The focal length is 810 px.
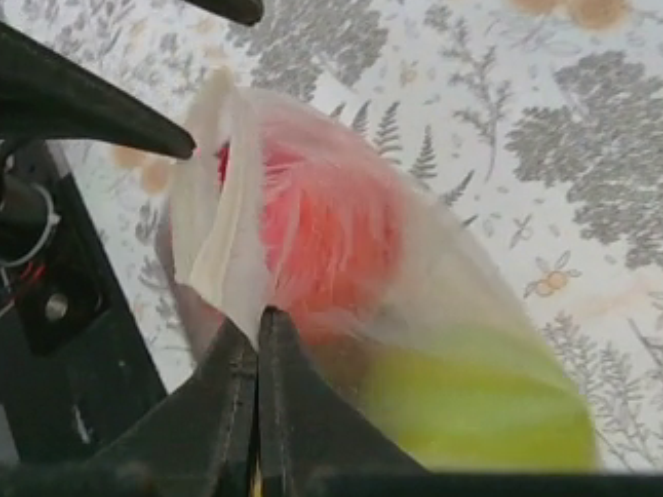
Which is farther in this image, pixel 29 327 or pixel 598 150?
pixel 29 327

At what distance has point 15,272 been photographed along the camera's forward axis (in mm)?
594

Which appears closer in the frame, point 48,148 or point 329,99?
point 329,99

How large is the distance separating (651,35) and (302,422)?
43.0 cm

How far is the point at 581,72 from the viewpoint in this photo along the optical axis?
0.467 m

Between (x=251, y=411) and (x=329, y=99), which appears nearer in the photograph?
(x=251, y=411)

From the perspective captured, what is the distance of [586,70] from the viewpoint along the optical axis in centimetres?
46.6

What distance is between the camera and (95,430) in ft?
1.718

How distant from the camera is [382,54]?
0.527 metres

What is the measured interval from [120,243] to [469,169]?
0.252m

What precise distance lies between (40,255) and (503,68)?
13.93 inches

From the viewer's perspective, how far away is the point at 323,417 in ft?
0.306

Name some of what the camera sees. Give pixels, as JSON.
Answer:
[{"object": "zip-top bag", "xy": [432, 317]}]

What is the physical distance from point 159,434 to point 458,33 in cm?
46.0

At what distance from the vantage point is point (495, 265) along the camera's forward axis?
1.476ft

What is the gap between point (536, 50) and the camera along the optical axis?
0.483 metres

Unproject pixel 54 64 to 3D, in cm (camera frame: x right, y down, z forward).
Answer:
(-6.3, -4.2, 17.9)

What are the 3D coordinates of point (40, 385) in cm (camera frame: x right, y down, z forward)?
(-20.5, 9.6, 55.5)
